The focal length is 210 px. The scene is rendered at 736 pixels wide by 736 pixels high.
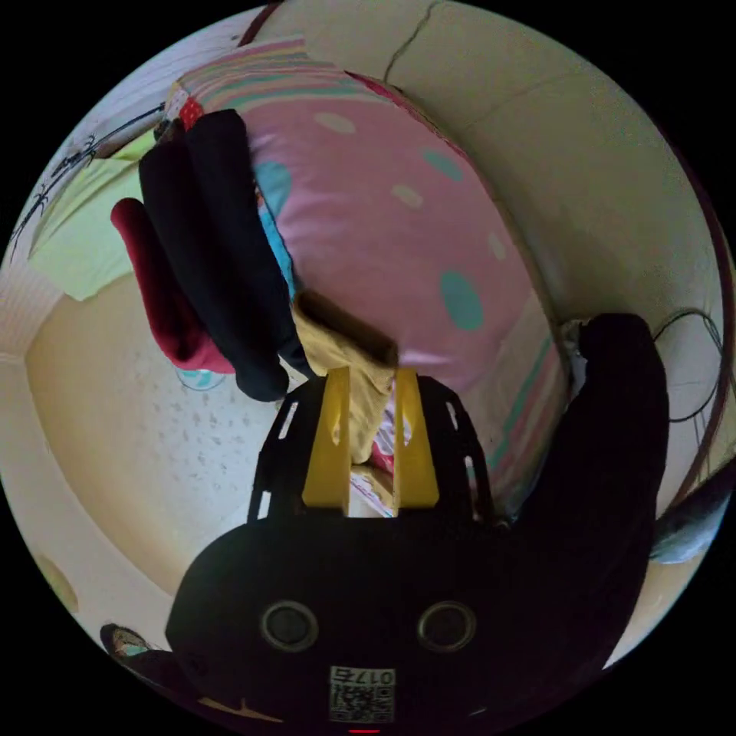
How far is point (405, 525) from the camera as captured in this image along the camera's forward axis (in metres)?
0.048

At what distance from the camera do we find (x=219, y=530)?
4.287 ft

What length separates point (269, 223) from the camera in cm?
15.3

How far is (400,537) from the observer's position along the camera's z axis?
45 mm
